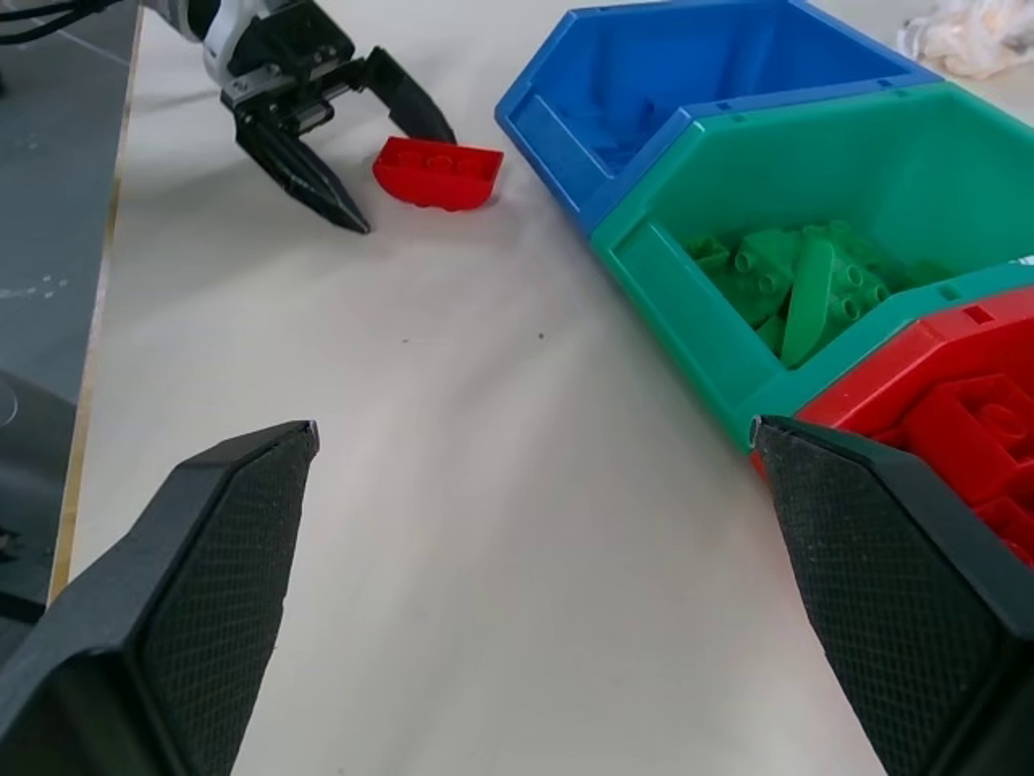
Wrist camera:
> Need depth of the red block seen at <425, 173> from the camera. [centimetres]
32.0 centimetres
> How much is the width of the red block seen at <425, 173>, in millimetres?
33 millimetres
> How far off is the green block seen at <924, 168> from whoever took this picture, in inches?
11.7 inches
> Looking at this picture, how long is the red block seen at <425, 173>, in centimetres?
6.1 centimetres
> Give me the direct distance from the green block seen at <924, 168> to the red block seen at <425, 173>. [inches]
9.4 inches
